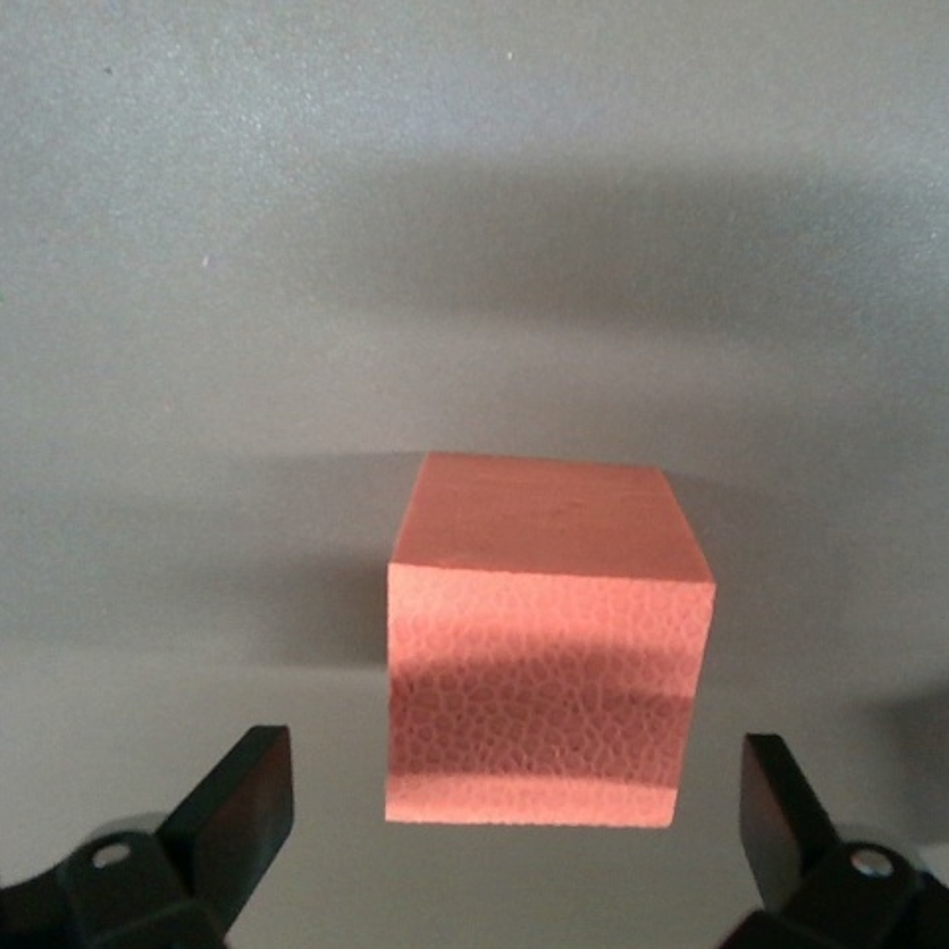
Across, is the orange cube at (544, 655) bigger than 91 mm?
no
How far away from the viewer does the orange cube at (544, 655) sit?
14.4 cm
